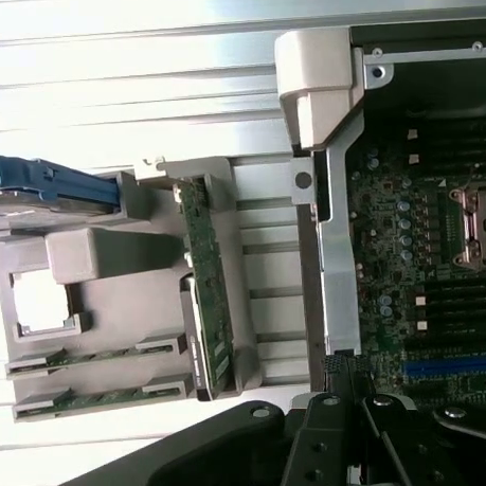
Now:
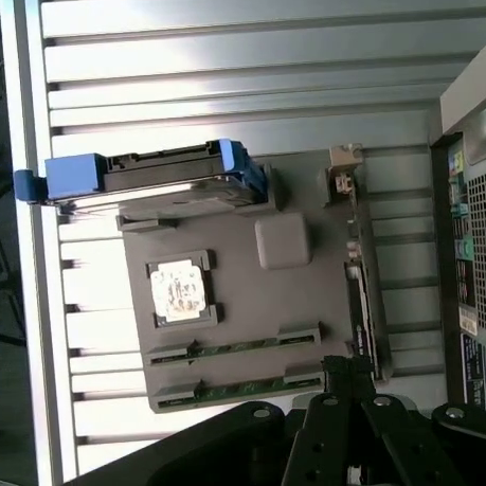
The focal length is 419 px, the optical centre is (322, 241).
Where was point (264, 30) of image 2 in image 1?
[134, 38]
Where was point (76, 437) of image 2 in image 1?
out of view
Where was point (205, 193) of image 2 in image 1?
[7, 207]
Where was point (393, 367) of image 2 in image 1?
[262, 377]
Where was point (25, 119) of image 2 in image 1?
out of view
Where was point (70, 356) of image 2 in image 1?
out of view
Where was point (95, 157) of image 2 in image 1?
out of view
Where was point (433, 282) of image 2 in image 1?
[301, 291]
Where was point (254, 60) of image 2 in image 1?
[124, 69]
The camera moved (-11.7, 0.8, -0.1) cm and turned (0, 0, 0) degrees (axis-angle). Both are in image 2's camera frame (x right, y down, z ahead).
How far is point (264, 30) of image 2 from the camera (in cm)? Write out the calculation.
Same point in image 1: (134, 38)
Lens distortion: small
With the camera's turn undone = (134, 38) rotated by (0, 0, 0) degrees = (134, 38)
Shift in x = 134 - 264 = -130 px
Pixels from centre = 134 - 322 = -188 px
Depth = (focal length * move right - pixels from centre * move ahead) / shift = (419 * (-11.7) - (-188) * (-0.1)) / (-130) = (-4902.3 - 18.8) / (-130) = -4921.1 / (-130) = 37.9 cm
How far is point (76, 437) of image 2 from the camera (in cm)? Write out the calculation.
Same point in image 1: out of view, so can't triangulate
Estimated depth ~ 37.5 cm
